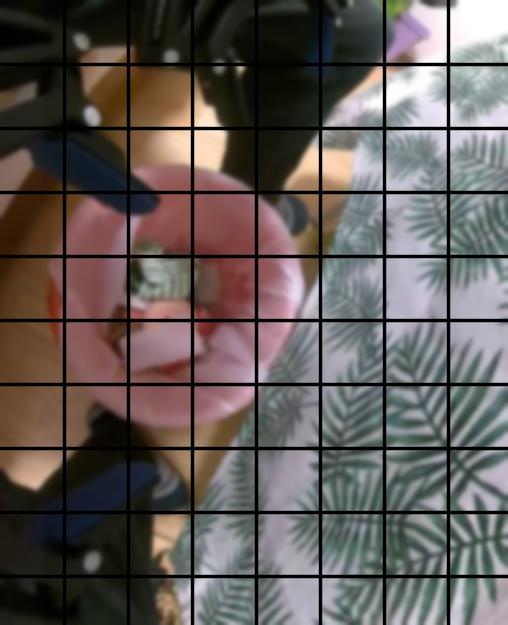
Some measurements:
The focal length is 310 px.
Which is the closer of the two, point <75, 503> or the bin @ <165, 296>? Point <75, 503>
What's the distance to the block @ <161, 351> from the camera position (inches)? 19.4 inches
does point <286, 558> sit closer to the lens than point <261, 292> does Yes
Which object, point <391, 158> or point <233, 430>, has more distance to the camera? Point <233, 430>
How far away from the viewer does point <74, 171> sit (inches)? 2.9 inches
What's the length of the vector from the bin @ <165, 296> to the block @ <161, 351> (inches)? 3.7 inches
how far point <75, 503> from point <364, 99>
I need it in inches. 23.1 inches
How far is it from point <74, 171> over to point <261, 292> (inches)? 14.5 inches
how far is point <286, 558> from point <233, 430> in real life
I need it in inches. 18.9 inches
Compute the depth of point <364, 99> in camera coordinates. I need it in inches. 15.9 inches
